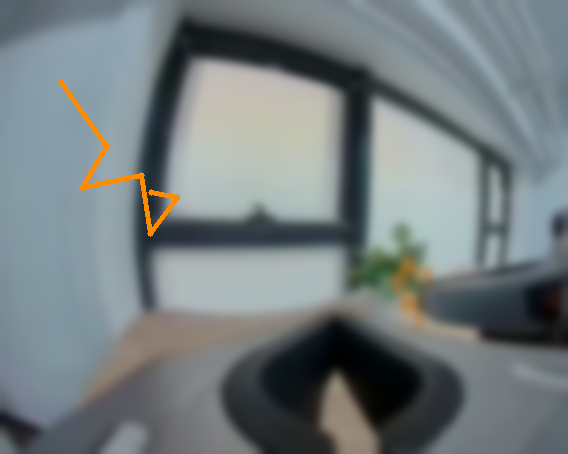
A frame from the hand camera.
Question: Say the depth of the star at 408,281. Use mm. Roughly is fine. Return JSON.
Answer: {"value_mm": 332}

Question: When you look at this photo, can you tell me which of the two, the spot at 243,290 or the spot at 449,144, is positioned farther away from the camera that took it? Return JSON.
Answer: {"value": "spot at 449,144"}

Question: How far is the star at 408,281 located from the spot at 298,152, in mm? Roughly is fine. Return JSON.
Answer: {"value_mm": 692}

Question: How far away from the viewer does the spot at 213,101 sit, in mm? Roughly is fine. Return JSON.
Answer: {"value_mm": 719}

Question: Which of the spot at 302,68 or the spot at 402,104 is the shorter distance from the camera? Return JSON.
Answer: {"value": "spot at 302,68"}

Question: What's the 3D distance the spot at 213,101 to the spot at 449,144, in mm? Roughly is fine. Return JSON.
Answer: {"value_mm": 1592}

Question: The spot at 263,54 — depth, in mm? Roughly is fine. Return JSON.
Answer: {"value_mm": 683}

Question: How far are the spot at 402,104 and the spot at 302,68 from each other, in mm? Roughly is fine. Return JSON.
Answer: {"value_mm": 661}

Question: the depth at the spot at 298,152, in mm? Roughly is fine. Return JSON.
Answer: {"value_mm": 836}

